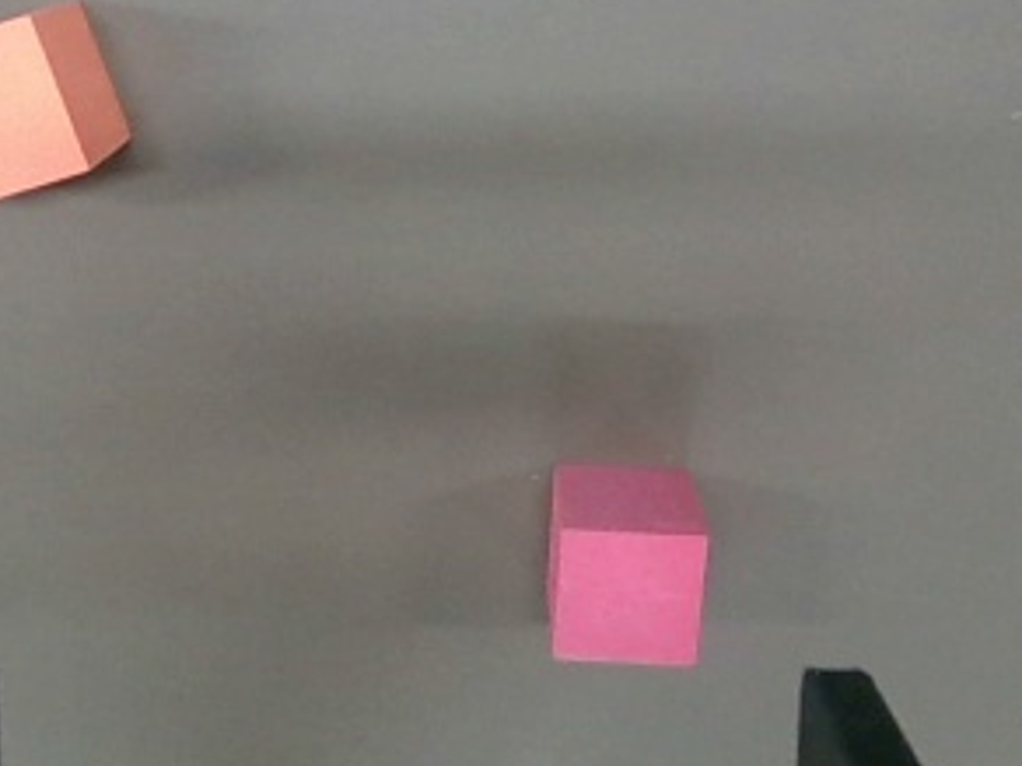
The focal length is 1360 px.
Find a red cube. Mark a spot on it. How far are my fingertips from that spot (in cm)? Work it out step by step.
Where the fingertips would meet: at (405, 699), depth ≈ 16.4 cm
Red cube: at (621, 557), depth ≈ 53.2 cm
Forward = object depth - fingertip depth = 53.2 - 16.4 = 36.8 cm
Right of the fingertips ≈ 6.2 cm
Down from the fingertips ≈ 8.3 cm
Total distance = √(forward² + right² + down²) = √(36.8² + 6.2² + 8.3²) = 38.2 cm
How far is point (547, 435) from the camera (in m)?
0.585
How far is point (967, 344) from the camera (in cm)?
57.6
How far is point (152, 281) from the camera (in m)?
0.566
